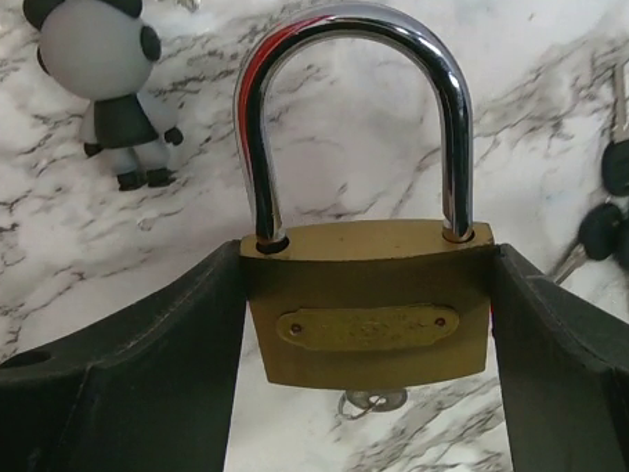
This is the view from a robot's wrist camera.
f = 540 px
[request] Determine the physical width of the brass padlock at pixel column 365, row 305. Tell me briefly.
[reply] Somewhere near 0.054 meters.
[request] Length of the straight line joining the panda charm at pixel column 129, row 126 and the brass padlock at pixel column 365, row 305? Tell me briefly.
[reply] Around 0.081 meters.
[request] How much distance separates the camera from the brass padlock at pixel column 365, row 305? Answer in a sentence.
[reply] It's 0.142 meters away.
